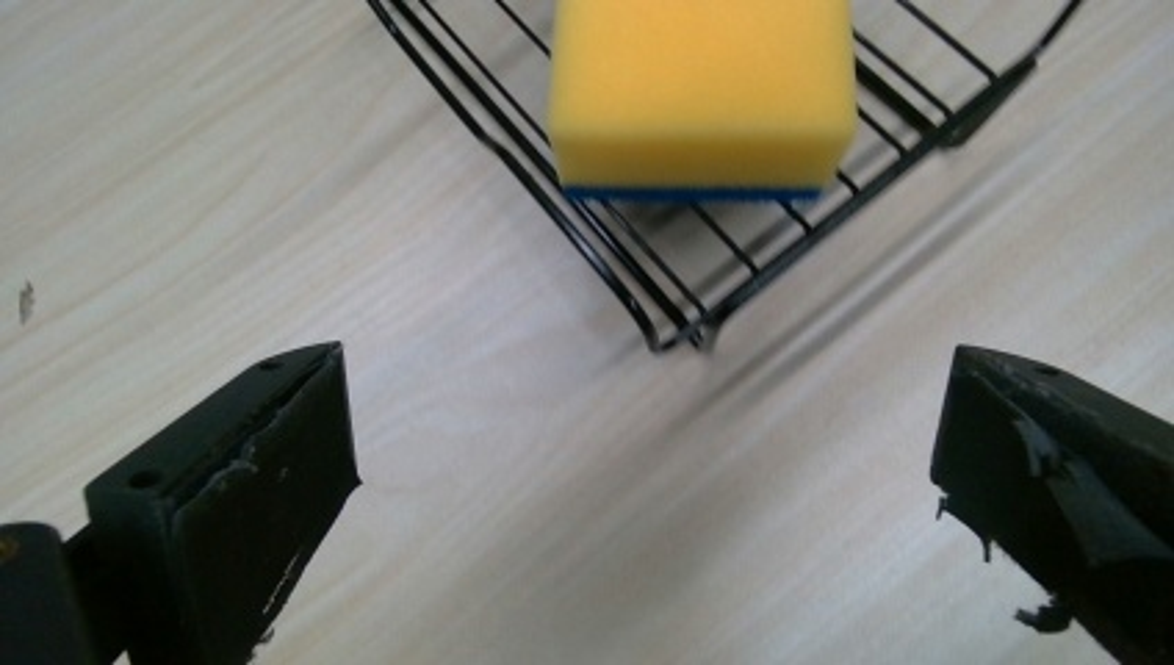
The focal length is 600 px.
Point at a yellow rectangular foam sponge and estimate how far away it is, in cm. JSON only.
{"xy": [701, 109], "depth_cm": 13.2}
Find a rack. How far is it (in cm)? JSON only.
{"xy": [688, 259], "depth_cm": 19.3}
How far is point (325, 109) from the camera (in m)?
0.22
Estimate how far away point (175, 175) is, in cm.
22.2
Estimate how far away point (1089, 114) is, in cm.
19.3
